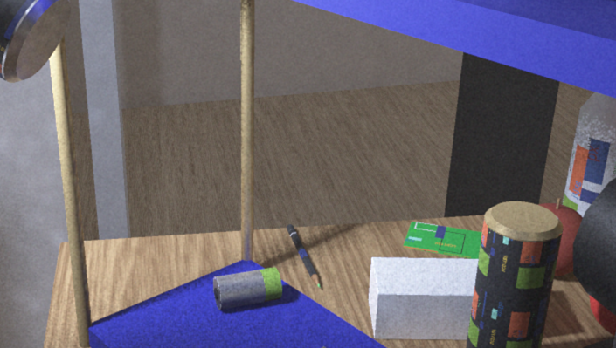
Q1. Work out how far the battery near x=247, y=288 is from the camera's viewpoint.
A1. Around 64.3 cm.

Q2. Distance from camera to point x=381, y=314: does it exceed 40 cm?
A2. Yes.

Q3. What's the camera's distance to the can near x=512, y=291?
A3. Around 55.5 cm.

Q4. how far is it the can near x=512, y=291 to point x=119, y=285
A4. Around 33.7 cm.

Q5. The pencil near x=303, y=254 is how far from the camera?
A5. Around 75.1 cm.

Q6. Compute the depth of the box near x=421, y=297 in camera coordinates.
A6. Around 63.4 cm.

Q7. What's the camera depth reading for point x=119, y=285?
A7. Around 70.8 cm.

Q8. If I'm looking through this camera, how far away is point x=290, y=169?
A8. Around 293.4 cm.

